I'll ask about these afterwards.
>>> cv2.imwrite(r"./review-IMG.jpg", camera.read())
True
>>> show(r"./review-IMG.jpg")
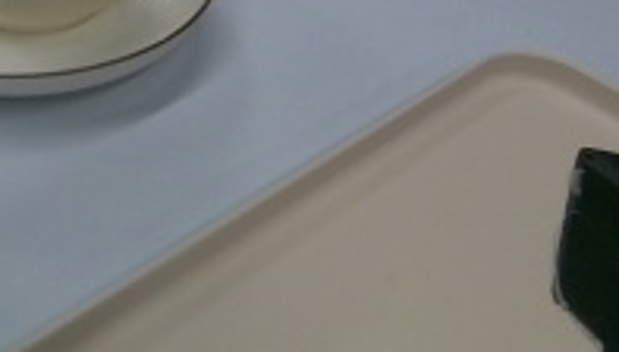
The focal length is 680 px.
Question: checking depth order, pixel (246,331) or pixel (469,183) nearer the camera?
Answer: Pixel (246,331) sits closer.

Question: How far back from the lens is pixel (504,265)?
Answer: Looks like 26.7 cm.

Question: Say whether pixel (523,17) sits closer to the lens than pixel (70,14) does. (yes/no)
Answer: no

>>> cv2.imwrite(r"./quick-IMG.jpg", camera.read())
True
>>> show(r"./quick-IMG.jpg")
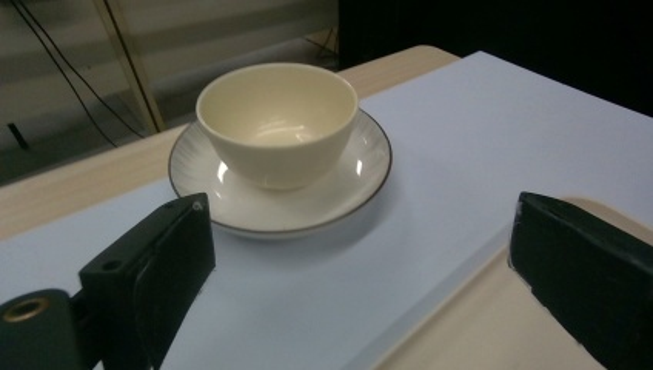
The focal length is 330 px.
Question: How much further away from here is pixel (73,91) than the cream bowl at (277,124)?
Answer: 79.1 cm, approximately.

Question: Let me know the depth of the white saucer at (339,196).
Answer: Depth: 26.9 cm.

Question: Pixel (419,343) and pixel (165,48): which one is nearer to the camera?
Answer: Pixel (419,343) is in front.

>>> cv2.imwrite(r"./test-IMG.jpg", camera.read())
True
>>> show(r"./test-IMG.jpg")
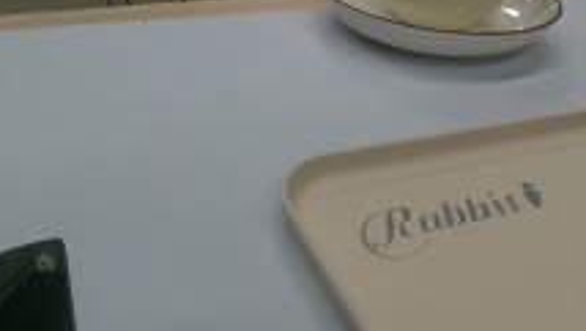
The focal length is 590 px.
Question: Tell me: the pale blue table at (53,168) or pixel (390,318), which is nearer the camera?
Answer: Pixel (390,318) is the nearer one.

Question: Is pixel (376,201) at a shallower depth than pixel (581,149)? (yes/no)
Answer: yes

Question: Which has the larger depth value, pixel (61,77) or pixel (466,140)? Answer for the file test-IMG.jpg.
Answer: Pixel (61,77), by depth.

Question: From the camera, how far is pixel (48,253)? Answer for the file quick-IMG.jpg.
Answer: Roughly 23.1 cm.

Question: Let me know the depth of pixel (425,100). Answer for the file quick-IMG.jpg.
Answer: About 38.7 cm from the camera.

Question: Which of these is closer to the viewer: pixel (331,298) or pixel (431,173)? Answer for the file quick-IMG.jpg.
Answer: Pretty sure it's pixel (331,298).

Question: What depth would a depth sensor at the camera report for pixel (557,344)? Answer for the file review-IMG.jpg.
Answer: Roughly 24.8 cm.

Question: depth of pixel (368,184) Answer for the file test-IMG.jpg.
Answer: Approximately 29.0 cm.

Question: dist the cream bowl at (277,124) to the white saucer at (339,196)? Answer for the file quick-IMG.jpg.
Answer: About 10.2 cm, straight-line.

